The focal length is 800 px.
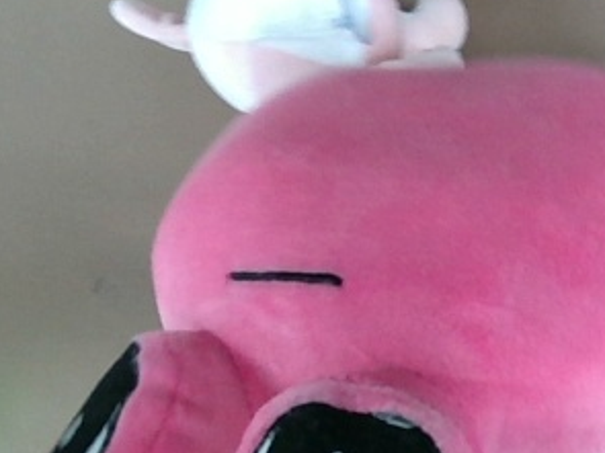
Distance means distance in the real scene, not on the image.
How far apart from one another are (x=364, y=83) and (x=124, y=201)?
47.9 cm

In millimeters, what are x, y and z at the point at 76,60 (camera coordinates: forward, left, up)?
(643, 168, 124)

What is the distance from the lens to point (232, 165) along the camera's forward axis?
0.661 feet

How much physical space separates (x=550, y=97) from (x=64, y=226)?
22.45 inches

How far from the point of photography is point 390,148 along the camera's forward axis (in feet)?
0.621

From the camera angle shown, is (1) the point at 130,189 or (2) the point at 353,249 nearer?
(2) the point at 353,249

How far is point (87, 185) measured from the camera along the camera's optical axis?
0.676 m

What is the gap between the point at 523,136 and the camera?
0.185 m

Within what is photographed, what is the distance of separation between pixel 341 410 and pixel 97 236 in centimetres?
57.4

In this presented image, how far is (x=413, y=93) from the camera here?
0.202m

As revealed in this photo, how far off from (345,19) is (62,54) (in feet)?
1.135

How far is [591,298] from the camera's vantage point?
164 mm

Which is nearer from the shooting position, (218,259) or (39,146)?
(218,259)

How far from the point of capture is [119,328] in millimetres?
706

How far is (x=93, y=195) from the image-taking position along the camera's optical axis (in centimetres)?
67.5

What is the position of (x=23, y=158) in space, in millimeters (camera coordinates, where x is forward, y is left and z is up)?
(700, 228, 54)

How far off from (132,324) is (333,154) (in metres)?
0.538

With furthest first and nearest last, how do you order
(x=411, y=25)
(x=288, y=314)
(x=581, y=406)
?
(x=411, y=25) > (x=288, y=314) > (x=581, y=406)

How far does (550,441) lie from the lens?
157mm

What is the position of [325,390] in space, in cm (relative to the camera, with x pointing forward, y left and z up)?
(14.5, -0.4, -3.0)

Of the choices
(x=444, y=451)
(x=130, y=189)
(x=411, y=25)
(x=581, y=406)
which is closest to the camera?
(x=444, y=451)

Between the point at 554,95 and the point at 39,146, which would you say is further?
the point at 39,146

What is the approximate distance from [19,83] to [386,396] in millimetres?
603
